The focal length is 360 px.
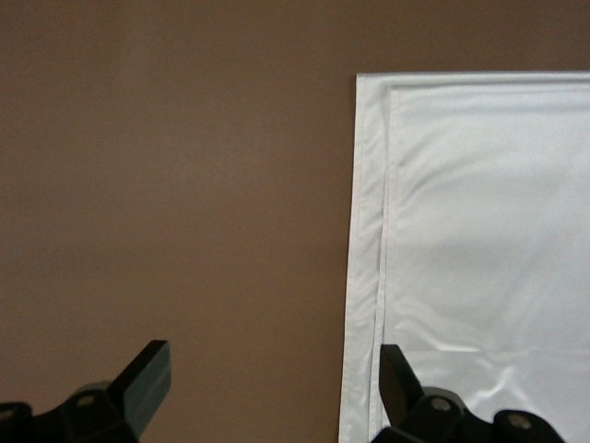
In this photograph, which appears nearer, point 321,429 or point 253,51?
point 253,51

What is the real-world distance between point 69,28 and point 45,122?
0.128m

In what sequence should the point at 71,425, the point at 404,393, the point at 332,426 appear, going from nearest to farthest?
the point at 71,425 → the point at 404,393 → the point at 332,426

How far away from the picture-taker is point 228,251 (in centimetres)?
49.4

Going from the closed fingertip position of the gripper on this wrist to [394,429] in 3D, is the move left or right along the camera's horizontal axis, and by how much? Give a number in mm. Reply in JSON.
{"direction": "right", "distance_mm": 34}

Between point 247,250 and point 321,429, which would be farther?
point 321,429

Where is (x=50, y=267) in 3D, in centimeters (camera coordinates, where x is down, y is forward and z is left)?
(6.1, 51.4, 36.0)

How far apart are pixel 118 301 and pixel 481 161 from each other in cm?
53.4

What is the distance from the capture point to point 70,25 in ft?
1.522

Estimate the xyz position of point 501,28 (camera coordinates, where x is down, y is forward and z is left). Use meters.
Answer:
(-0.240, 0.430, -0.247)

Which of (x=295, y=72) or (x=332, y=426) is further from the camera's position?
(x=332, y=426)

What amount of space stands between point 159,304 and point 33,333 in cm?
20.4

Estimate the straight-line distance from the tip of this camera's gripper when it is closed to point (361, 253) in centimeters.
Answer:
33.2

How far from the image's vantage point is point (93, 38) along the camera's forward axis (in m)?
0.464

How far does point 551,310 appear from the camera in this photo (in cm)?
47.4

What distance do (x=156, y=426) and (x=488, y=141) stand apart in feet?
2.045

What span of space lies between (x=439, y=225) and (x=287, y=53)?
0.296m

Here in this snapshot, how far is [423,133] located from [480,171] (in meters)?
0.088

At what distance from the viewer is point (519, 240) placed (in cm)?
46.4

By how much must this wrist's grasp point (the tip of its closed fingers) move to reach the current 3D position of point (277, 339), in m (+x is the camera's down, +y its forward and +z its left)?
(0.099, 0.343, 0.018)

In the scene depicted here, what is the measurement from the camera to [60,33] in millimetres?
466

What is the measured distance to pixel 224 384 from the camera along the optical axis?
0.523 m

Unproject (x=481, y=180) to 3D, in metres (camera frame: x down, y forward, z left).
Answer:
(-0.058, 0.456, -0.236)

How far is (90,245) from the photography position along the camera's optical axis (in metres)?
0.505

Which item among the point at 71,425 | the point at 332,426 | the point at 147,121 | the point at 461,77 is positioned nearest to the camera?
the point at 71,425

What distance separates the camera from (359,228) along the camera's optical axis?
1.562ft

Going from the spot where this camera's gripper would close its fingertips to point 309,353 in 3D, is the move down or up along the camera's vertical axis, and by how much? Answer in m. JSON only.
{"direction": "down", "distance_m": 0.120}
